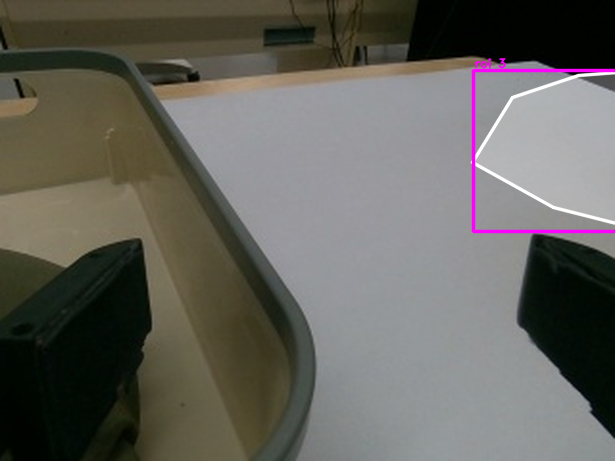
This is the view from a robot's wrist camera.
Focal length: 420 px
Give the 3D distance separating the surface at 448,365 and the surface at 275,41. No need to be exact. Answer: The estimated distance from the surface at 275,41 to the surface at 448,365 is 155 cm.
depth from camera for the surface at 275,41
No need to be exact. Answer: From where the picture was taken, the surface at 275,41 is about 154 cm away.
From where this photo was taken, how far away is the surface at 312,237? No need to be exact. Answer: The surface at 312,237 sits 27 cm from the camera.
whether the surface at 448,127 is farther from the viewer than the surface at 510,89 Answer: nope
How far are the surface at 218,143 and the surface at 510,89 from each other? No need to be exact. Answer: The distance of the surface at 218,143 from the surface at 510,89 is about 41 cm.
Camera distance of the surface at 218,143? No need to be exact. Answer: The surface at 218,143 lies at roughly 35 cm from the camera.
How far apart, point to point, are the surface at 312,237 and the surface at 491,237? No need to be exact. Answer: Straight-line distance, the surface at 312,237 to the surface at 491,237: 13 cm.
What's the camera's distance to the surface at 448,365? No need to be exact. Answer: The surface at 448,365 lies at roughly 21 cm from the camera.
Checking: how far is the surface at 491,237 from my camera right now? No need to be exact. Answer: The distance between the lens and the surface at 491,237 is 29 cm.
